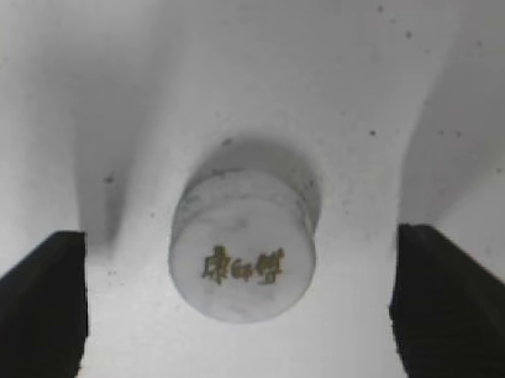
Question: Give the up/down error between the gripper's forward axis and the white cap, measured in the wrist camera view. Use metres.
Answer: up by 0.009

